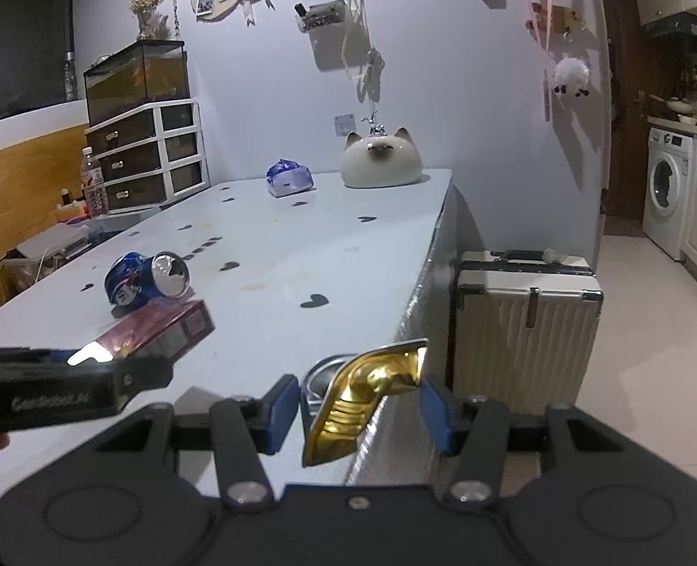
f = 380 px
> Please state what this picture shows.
The picture shows a gripper holding a crumpled gold object beside a white table in a home, with a few other items on the tabletop.
> How far away from the viewer does the washing machine near (x=666, y=190) sit (cm)?
The z-distance from the camera to the washing machine near (x=666, y=190) is 182.2 centimeters.
> For the log: distance between the surface at (x=631, y=136) and the fish tank near (x=142, y=77) (cm)?
The straight-line distance between the surface at (x=631, y=136) and the fish tank near (x=142, y=77) is 310.1 centimeters.
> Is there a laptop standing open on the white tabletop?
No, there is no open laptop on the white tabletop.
> Seen from the camera, which is farther off, the cream suitcase near (x=528, y=333) or the surface at (x=111, y=349)?
Checking the cream suitcase near (x=528, y=333) against the surface at (x=111, y=349), the farther from the camera turns out to be the cream suitcase near (x=528, y=333).
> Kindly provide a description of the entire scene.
A dark gripper with blue-tipped jaws holds a shiny, crumpled gold object near the edge of a white table decorated with dark hearts. On the table are a dented blue can, a purple packet and a white object with cat-like ears, while a set of drawers topped by a tank stands at the left. A pale suitcase rests on the floor to the right of the table, and a white washing machine is visible in the background.
> I'm checking: the surface at (x=237, y=459) further than 5 centimeters from the camera? Answer yes or no.
yes
